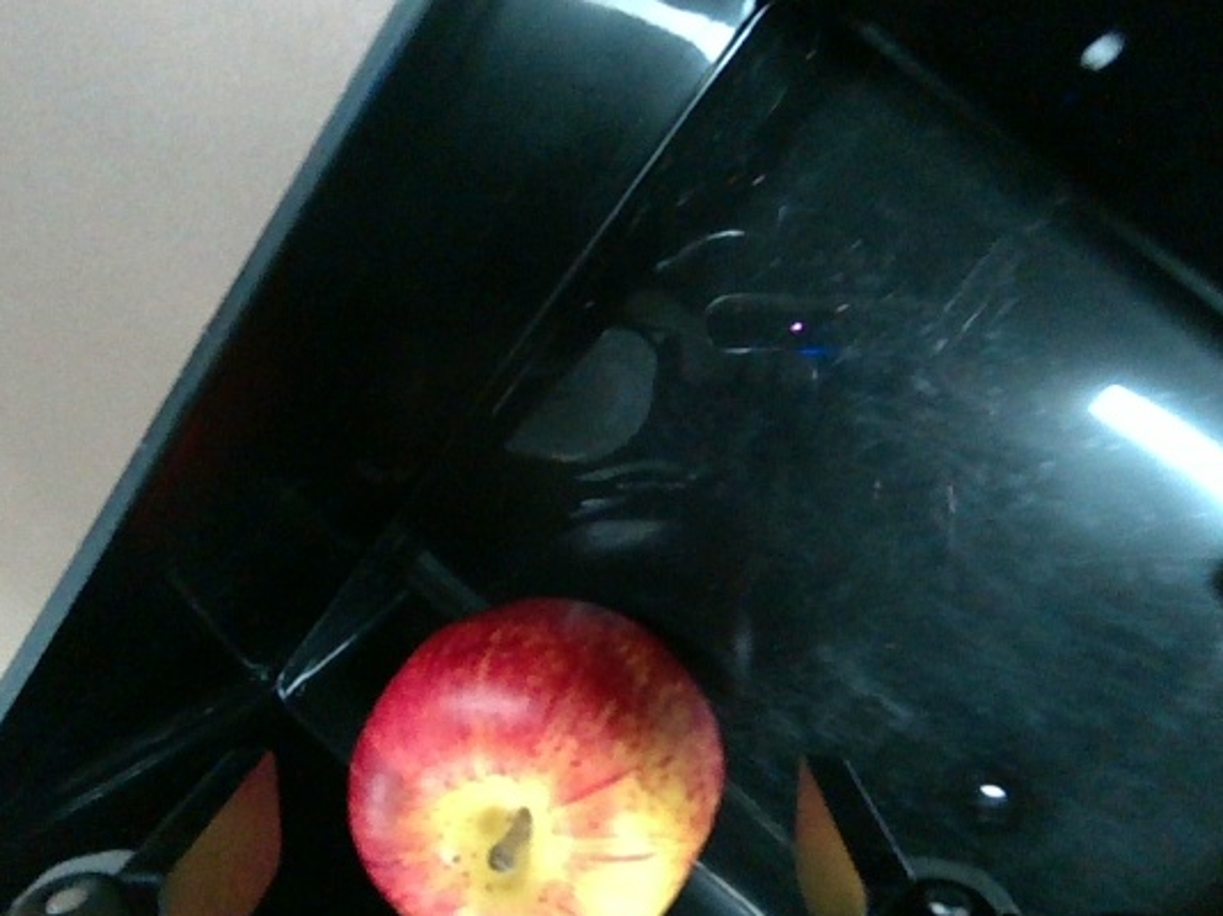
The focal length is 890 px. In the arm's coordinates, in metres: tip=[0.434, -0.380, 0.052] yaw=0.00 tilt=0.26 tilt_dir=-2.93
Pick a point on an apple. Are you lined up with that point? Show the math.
Apple: pixel (537, 788)
Where the gripper would land: (537, 812)
Gap right in the picture ~ 0.003 m
Gap up in the picture ~ 0.010 m
Picture right, in the arm's axes = (cos(yaw), sin(yaw)) = (cos(0.00), sin(0.00)) = (1.000, 0.000)
Picture up, in the arm's axes = (-sin(yaw), cos(yaw)) = (0.000, 1.000)
Move = gap right * picture right + gap up * picture up = 0.003 * (1.000, 0.000) + 0.010 * (0.000, 1.000) = (0.003, 0.010) m
Target = tip + move = (0.434, -0.380) + (0.003, 0.010) = (0.437, -0.370) m
Distance to move = sqrt(0.003**2 + 0.010**2) = 0.010 m
Lined up (within 0.02 m)? 0.010 < 0.02, so yes
